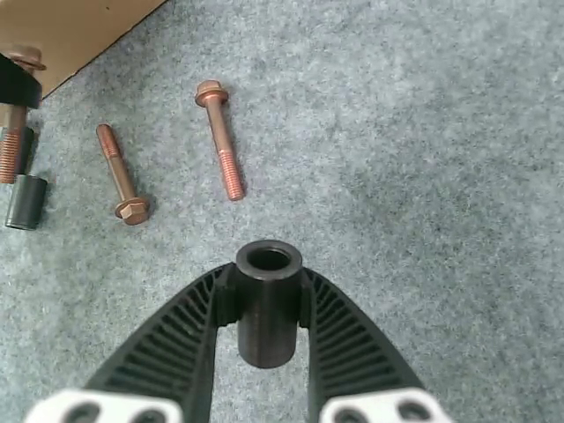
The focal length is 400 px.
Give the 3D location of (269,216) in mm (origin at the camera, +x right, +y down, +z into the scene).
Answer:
(-12, 3, 231)

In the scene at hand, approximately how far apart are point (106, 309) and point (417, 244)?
7.29 inches

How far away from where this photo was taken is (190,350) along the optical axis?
0.09m

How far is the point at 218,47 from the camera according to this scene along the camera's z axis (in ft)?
0.87

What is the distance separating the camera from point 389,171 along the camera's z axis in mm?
220

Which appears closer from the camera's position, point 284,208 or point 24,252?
point 284,208

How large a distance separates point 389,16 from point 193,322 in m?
0.22

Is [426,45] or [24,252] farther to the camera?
[24,252]

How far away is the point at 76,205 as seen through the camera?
26.2cm

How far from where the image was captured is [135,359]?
8.7 centimetres

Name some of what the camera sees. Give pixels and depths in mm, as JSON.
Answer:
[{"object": "spare sleeve", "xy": [25, 201], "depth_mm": 254}, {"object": "black sleeve", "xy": [266, 308], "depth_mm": 117}]

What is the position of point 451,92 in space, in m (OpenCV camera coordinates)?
(0.090, -0.066, 0.222)

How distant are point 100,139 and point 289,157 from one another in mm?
126

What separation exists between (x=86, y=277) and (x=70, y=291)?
0.01 meters

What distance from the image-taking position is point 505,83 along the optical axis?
0.709 feet

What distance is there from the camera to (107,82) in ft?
0.92

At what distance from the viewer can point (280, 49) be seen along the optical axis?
0.25m

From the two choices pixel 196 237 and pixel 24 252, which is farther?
pixel 24 252
